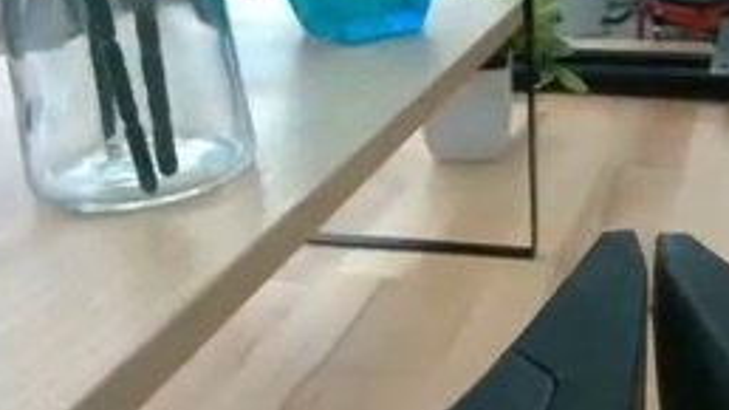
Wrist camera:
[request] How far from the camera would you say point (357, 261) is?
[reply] 0.482 m
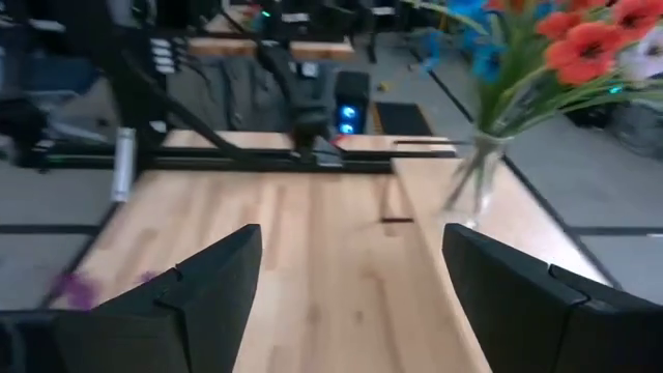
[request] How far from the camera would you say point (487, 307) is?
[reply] 0.083 m
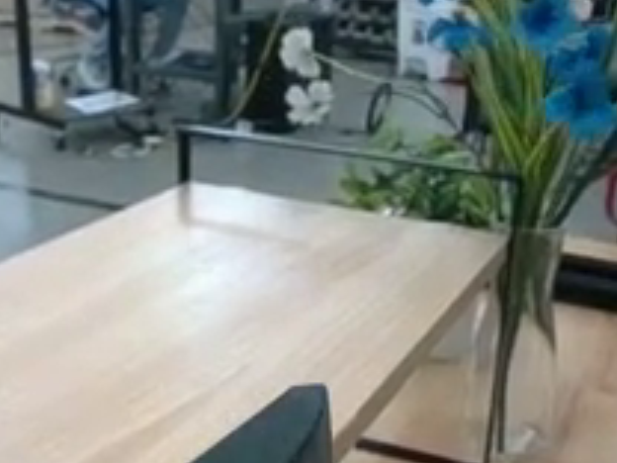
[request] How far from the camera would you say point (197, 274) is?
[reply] 0.425 m
